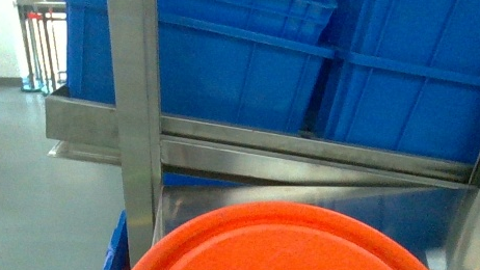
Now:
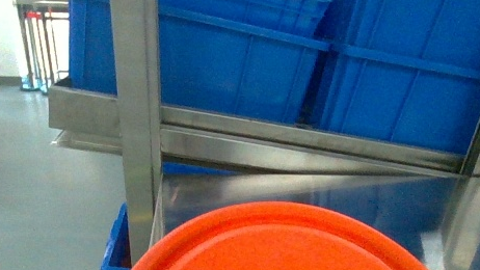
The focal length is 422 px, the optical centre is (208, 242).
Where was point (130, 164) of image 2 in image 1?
[129, 173]
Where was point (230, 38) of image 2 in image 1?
[232, 46]
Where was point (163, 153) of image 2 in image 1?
[163, 163]
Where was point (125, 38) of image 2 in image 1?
[123, 48]
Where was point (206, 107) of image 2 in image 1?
[207, 115]
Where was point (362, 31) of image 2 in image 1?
[368, 39]
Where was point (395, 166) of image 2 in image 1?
[401, 177]
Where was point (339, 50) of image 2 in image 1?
[344, 57]
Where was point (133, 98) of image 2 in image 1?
[132, 108]
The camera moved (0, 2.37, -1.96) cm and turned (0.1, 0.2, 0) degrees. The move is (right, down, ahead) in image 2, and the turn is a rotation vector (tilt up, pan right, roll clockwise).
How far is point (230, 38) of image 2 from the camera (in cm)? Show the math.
Match in image 1: (232, 46)
Lens distortion: small
Corrected for the turn = (232, 46) rotated by (-0.1, -0.2, 0) degrees = (231, 47)
Parallax in y = 47 − 38 = 9 px, too small to triangulate
Estimated depth ≈ 74.9 cm
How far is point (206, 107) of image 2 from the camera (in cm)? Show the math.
Match in image 1: (207, 115)
Lens distortion: small
Corrected for the turn = (207, 115) rotated by (-0.1, -0.2, 0) degrees = (206, 116)
Parallax in y = 116 − 107 = 9 px, too small to triangulate
Estimated depth ≈ 81.2 cm
